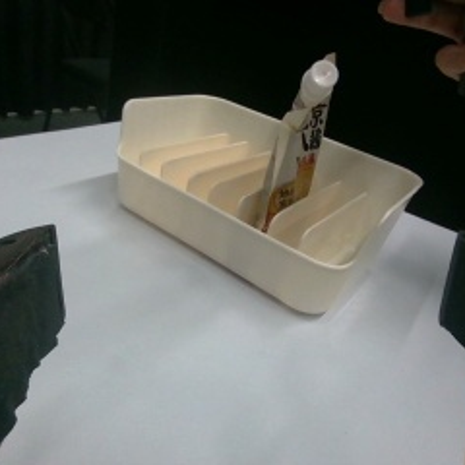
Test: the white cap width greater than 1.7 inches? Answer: No.
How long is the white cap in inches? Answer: 1.1
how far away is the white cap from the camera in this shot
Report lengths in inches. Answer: 10.3
